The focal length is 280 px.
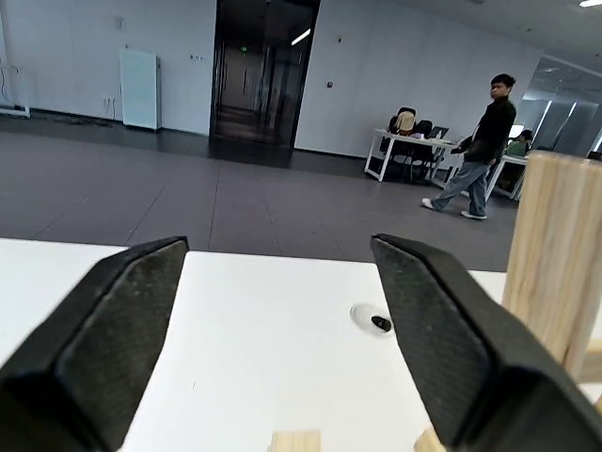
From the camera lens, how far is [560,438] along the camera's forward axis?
42 millimetres

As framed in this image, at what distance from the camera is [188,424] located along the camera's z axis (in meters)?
0.222

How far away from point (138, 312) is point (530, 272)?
17.0cm

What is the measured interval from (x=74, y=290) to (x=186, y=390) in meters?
0.226

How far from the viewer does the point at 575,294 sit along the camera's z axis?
129 mm

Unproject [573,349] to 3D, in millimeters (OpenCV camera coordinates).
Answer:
(131, 54, 134)

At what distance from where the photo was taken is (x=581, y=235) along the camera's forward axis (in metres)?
0.121

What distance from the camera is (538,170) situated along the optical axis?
13.0cm

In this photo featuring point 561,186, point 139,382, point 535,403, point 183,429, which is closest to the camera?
point 535,403

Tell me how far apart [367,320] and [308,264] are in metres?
0.145

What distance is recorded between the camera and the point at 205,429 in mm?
220

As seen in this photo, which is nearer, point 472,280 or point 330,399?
point 472,280

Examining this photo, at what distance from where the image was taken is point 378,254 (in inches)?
3.77

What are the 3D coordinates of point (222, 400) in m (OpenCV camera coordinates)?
(-0.062, 0.141, 0.243)

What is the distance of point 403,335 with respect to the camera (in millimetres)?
79

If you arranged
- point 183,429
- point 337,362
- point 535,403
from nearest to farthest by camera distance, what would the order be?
point 535,403 < point 183,429 < point 337,362

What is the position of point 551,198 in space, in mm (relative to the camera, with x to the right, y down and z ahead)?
(114, -16, 126)

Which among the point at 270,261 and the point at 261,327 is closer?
the point at 261,327

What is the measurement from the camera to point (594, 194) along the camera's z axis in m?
0.116

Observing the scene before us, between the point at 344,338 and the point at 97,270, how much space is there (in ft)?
1.027

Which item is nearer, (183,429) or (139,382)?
(139,382)

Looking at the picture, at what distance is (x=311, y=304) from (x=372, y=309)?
3.50 inches

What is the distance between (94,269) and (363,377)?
290 millimetres
